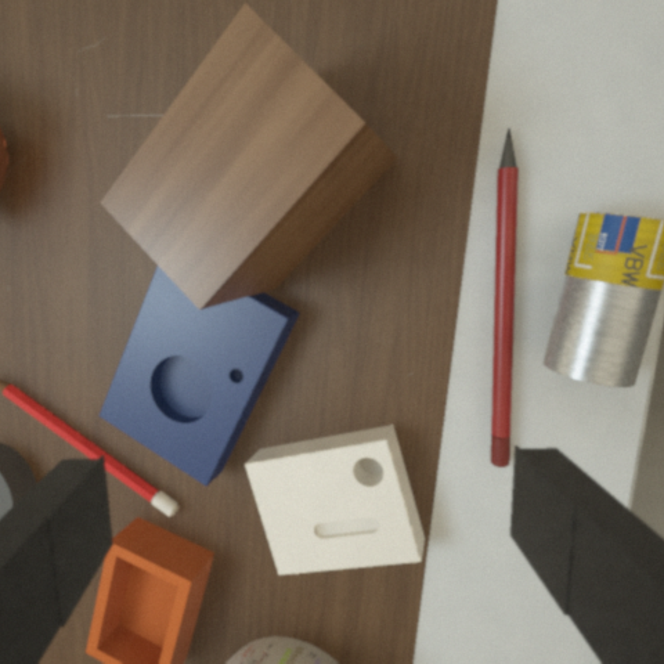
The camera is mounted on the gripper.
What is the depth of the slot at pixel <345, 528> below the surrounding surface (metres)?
0.004 m

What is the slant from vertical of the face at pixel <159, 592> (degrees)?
90 deg

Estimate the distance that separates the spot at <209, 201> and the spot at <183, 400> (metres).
0.128 m

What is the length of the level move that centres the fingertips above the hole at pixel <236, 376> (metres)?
0.070 m

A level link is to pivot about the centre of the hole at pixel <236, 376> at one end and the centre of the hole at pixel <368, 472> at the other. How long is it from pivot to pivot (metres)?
0.076 m

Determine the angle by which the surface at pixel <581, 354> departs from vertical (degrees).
65 deg

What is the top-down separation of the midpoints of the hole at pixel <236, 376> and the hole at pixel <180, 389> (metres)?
0.032 m

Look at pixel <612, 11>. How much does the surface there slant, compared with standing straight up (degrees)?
90 deg

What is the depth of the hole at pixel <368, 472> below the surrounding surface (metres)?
0.013 m

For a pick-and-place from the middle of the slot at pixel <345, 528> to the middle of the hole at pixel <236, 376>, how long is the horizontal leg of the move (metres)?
0.088 m

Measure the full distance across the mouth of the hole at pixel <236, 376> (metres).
0.007 m

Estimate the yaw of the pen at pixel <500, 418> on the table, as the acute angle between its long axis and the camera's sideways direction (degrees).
88 deg

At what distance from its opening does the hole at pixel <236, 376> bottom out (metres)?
0.006 m

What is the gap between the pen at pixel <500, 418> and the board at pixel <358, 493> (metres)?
0.039 m

